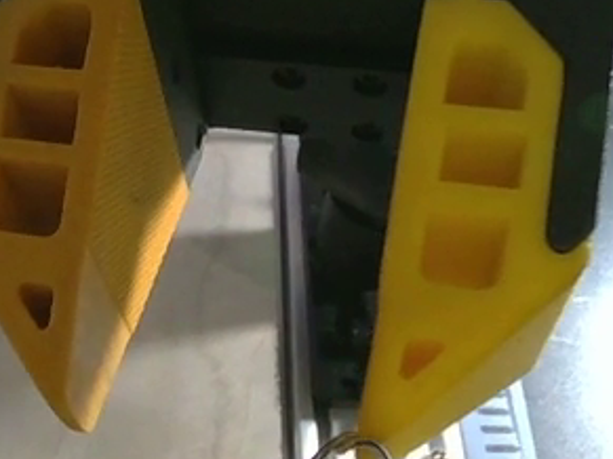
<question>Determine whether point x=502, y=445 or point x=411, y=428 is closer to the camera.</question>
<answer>Point x=411, y=428.</answer>
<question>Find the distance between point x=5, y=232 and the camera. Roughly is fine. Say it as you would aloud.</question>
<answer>Four inches.</answer>
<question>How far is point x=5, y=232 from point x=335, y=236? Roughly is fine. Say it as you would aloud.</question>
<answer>Fourteen inches.</answer>
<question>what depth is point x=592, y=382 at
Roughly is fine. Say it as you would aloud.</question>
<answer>Nineteen inches.</answer>
